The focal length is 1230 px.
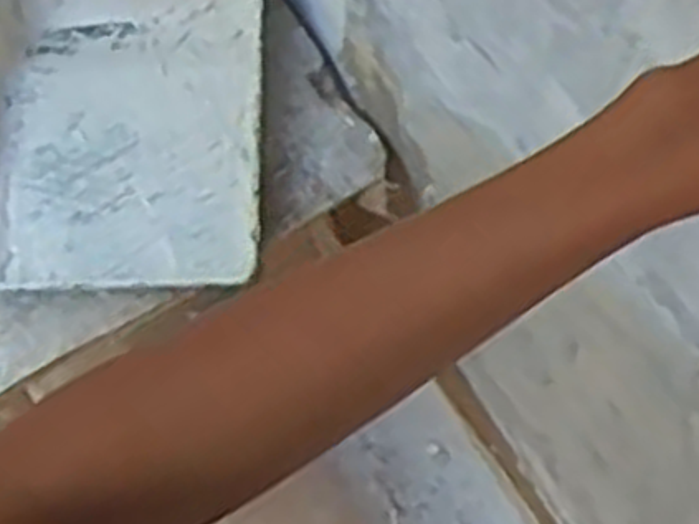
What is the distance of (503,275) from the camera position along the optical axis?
401 millimetres

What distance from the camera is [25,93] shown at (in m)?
1.239

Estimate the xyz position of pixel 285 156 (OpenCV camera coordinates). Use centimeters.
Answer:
(-6.4, -10.5, 121.1)

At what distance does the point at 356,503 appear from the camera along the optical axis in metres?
1.569

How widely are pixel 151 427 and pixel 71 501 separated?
0.033m

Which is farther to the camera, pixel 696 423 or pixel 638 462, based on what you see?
pixel 638 462

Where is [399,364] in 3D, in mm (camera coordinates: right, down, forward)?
(17, 34, 410)

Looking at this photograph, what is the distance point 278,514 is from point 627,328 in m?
0.763

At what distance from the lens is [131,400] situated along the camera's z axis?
0.408 metres

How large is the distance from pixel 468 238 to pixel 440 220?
1.3 centimetres

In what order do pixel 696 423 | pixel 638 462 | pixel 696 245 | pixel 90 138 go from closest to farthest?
pixel 696 245, pixel 696 423, pixel 638 462, pixel 90 138

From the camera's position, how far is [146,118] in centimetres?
122.1

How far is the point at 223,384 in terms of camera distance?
407mm

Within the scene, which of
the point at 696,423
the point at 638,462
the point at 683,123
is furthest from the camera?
the point at 638,462

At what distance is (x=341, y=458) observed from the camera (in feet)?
5.218

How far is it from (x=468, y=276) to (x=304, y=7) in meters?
0.850

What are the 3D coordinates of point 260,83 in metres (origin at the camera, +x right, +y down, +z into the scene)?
(-0.086, -0.172, 1.178)

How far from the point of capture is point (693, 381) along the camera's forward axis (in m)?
0.869

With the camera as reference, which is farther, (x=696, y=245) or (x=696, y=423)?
(x=696, y=423)

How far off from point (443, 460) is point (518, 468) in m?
0.135

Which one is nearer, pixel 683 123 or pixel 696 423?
pixel 683 123

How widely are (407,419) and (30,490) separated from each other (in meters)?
1.238

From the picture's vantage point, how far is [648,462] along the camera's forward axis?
1084 millimetres
